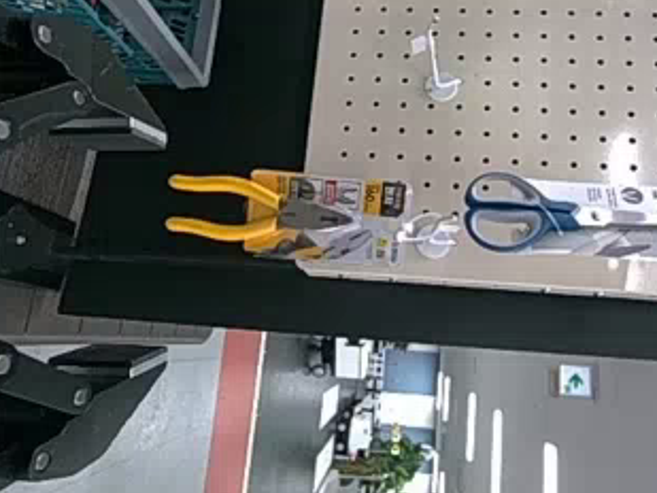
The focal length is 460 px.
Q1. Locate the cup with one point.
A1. Cup not found.

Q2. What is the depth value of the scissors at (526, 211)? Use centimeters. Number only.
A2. 35

